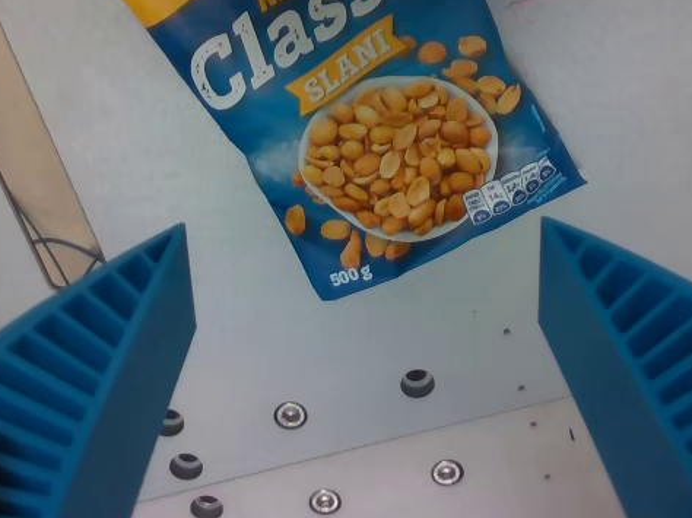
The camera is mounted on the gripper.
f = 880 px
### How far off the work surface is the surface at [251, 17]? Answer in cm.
Roughly 2.8 centimetres

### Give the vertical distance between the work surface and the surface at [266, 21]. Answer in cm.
Roughly 2.9 centimetres

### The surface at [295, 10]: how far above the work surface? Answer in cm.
Roughly 3.0 centimetres

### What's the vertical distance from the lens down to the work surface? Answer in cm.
Roughly 38.6 centimetres

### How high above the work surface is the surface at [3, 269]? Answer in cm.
Roughly 0.0 centimetres

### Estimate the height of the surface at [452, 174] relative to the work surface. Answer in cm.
Roughly 2.1 centimetres

